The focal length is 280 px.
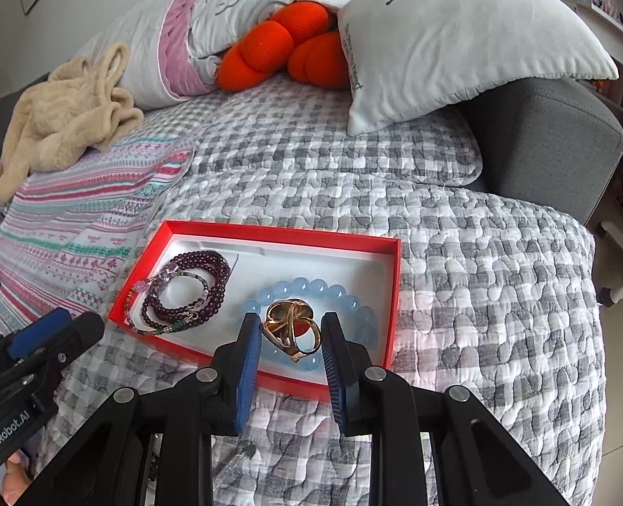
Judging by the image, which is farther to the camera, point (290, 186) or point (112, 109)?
point (112, 109)

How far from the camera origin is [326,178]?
296 millimetres

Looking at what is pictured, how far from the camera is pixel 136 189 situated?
42.1 centimetres

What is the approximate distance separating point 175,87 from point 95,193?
0.380 meters

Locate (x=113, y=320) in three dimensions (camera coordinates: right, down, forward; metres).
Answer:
(-0.134, 0.047, 0.151)

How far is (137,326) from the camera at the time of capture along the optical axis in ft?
0.522

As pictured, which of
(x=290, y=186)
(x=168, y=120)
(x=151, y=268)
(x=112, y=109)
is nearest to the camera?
(x=151, y=268)

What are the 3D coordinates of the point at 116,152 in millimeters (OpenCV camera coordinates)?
(-460, -240, 515)

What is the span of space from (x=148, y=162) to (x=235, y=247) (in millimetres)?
431

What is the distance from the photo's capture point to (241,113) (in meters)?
0.485

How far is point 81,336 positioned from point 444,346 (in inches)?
9.12

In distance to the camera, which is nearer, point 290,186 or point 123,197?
point 290,186

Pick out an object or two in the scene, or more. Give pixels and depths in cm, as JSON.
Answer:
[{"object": "quilt", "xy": [460, 262], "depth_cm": 20.9}]

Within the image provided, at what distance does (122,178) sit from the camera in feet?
1.504

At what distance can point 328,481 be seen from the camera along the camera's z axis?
126 mm

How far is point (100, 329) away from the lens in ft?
0.418

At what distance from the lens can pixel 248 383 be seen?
0.264 ft

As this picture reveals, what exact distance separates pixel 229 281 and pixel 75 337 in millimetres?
110
